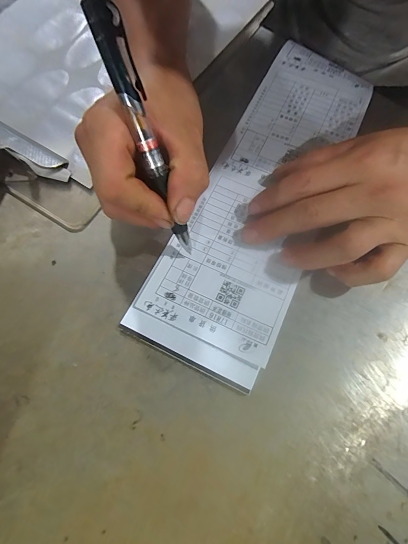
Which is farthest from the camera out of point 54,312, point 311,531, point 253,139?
point 253,139

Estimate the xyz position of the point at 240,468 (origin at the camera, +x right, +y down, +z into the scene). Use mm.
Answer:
(21, 112, 170)

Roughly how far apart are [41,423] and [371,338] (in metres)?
0.213

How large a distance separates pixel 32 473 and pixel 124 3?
32.8 cm

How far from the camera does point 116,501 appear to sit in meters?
0.166

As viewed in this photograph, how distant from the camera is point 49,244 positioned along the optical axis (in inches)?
8.64

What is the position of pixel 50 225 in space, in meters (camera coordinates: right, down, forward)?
(-0.115, -0.035, 0.224)

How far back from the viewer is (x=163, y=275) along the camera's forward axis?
208 millimetres

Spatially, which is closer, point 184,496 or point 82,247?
point 184,496

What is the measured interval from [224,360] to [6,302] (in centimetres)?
15.5

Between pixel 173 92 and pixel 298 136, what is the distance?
11.7 cm

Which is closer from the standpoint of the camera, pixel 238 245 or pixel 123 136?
pixel 123 136

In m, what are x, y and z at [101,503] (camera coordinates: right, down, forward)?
(-0.058, 0.129, 0.167)

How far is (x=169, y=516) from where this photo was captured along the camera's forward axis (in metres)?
0.163

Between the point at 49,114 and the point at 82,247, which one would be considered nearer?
the point at 82,247

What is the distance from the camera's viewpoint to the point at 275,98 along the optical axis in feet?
0.858

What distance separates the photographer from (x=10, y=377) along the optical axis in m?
0.189

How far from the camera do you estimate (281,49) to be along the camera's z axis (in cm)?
28.2

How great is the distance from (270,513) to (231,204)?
196 millimetres

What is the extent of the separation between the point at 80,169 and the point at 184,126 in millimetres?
104

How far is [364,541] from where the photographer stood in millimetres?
157

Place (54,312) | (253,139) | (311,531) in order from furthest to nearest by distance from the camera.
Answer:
(253,139), (54,312), (311,531)

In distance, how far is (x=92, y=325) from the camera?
20.0 cm
